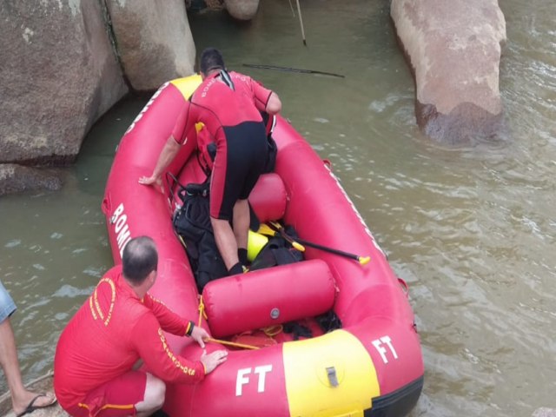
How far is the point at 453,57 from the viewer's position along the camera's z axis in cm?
558

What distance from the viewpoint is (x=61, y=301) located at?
3727 mm

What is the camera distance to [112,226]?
12.1 ft

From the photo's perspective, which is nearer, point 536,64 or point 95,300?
point 95,300

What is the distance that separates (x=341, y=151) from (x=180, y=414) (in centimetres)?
307

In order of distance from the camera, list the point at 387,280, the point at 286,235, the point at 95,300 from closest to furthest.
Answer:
the point at 95,300 → the point at 387,280 → the point at 286,235

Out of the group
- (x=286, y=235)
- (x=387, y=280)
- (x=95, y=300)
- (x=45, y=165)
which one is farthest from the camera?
(x=45, y=165)

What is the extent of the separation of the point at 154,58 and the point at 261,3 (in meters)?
2.80

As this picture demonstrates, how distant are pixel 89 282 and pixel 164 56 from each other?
105 inches

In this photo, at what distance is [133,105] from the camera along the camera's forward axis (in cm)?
573

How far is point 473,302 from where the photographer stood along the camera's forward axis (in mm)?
3748

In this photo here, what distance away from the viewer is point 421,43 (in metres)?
6.04

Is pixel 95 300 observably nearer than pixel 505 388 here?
Yes

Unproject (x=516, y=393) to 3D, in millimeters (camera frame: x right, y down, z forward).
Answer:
(1275, 991, 3201)

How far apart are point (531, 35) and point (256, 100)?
4880 mm

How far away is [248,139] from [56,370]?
1534mm

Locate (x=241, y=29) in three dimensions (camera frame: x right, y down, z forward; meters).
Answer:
(-0.45, -2.19, 7.33)

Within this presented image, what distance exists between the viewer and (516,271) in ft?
13.0

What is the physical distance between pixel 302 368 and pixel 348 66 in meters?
4.56

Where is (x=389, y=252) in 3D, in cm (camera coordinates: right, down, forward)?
(77, 30, 412)

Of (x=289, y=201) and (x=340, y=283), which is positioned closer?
(x=340, y=283)

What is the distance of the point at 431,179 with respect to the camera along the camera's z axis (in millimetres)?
4828

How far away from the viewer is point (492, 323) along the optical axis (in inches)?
142
